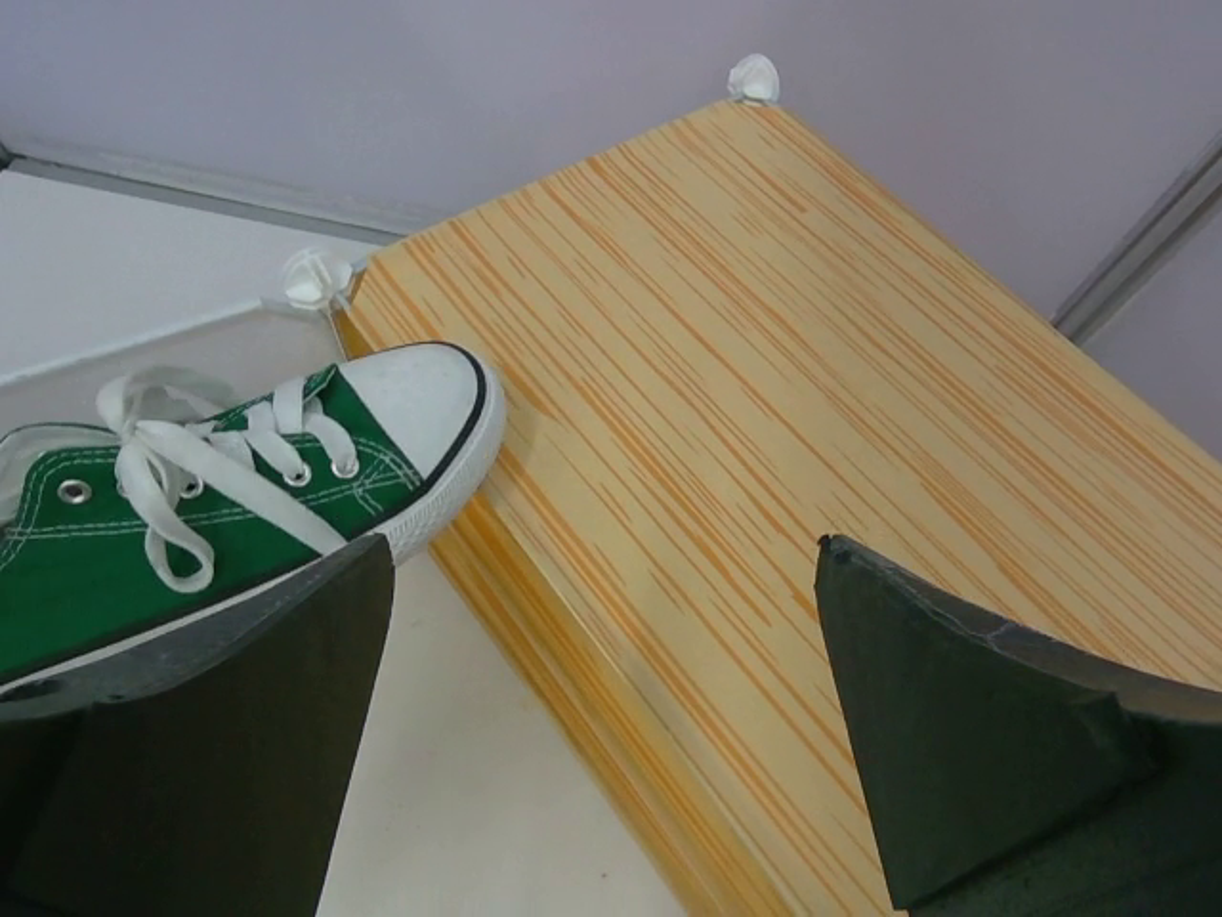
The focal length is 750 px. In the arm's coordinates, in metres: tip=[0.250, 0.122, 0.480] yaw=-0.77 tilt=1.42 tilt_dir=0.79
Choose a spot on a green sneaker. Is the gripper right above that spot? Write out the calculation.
Green sneaker: at (230, 499)
Going straight down, the gripper lands at: (566, 800)
Gap right in the image ~ -0.119 m
Gap up in the image ~ 0.054 m
Image right, in the arm's axes = (cos(yaw), sin(yaw)) = (cos(-0.77), sin(-0.77)) = (0.718, -0.696)
Image up, in the arm's axes = (-sin(yaw), cos(yaw)) = (0.696, 0.718)
Move = gap right * image right + gap up * image up = -0.119 * (0.718, -0.696) + 0.054 * (0.696, 0.718) = (-0.048, 0.122) m
Target = tip + move = (0.250, 0.122) + (-0.048, 0.122) = (0.202, 0.244) m
Distance to move = sqrt((-0.048)**2 + 0.122**2) = 0.131 m
Lined up (within 0.02 m)? 0.131 >= 0.02, so no
